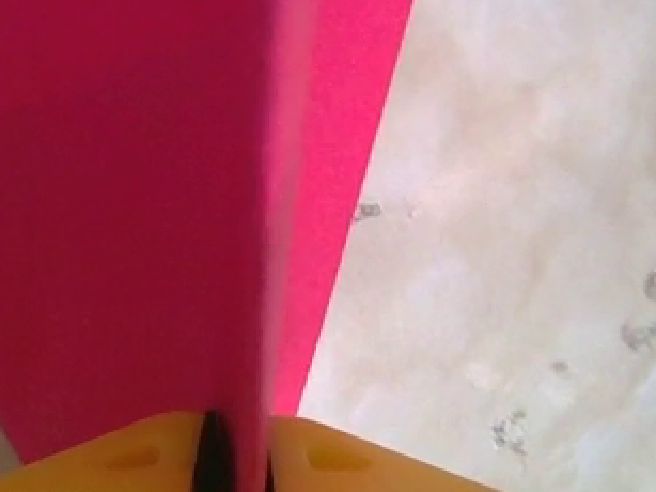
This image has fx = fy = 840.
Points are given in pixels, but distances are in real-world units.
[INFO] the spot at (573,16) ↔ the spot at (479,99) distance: 2.7 cm.
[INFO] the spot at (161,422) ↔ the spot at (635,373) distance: 11.6 cm.
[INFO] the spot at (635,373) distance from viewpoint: 17.4 cm.
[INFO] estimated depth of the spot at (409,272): 13.4 cm.
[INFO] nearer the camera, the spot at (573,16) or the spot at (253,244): The spot at (253,244).
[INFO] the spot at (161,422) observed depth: 8.8 cm.
